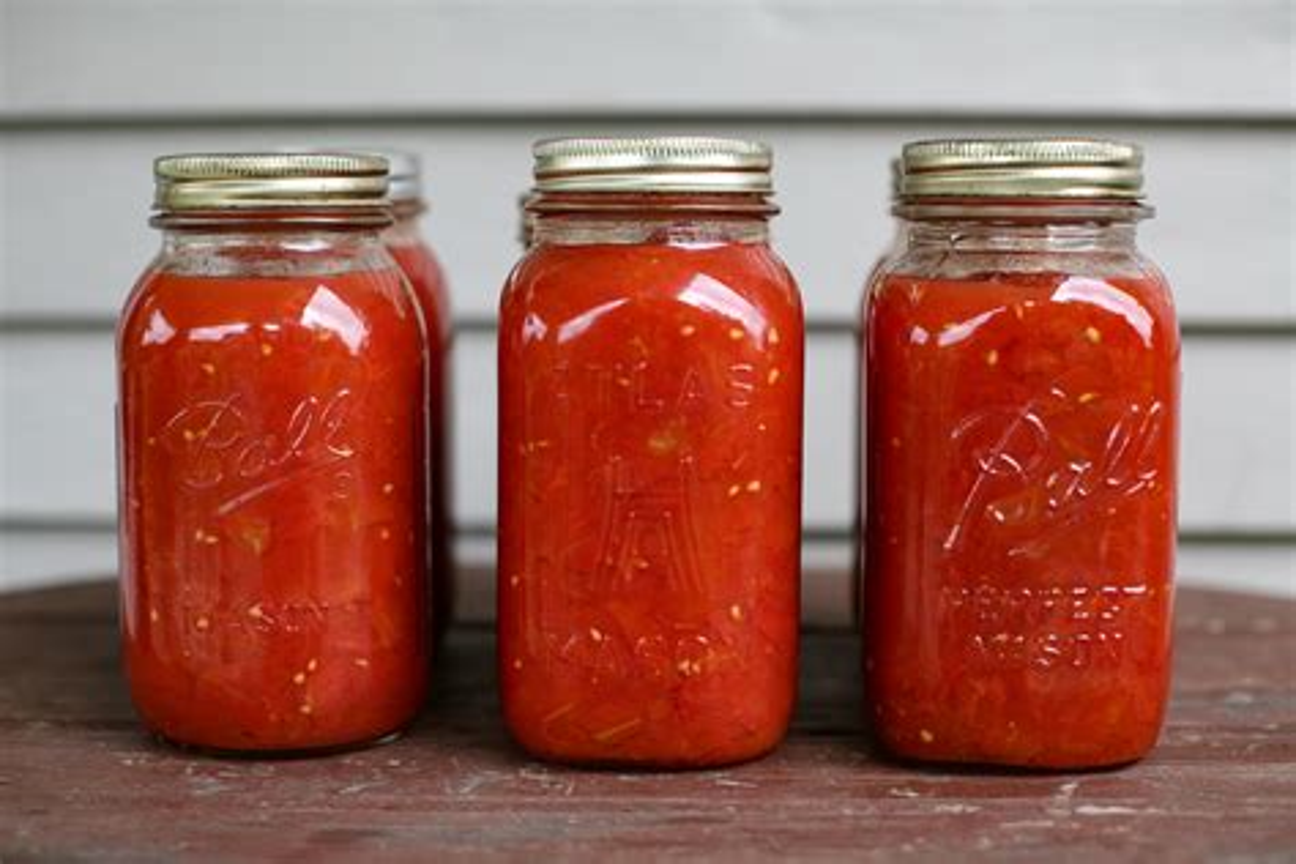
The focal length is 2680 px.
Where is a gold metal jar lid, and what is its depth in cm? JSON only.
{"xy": [654, 165], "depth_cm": 78.0}
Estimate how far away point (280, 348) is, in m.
0.787
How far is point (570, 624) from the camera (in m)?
0.793
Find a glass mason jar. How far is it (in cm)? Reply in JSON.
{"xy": [1018, 463], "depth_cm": 78.2}
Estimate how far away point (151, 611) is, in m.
0.810
